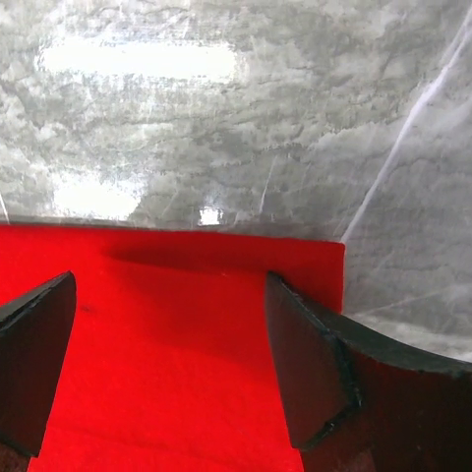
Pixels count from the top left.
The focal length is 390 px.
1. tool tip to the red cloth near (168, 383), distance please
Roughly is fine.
Approximately 3 in.
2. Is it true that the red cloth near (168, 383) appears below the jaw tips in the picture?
Yes.
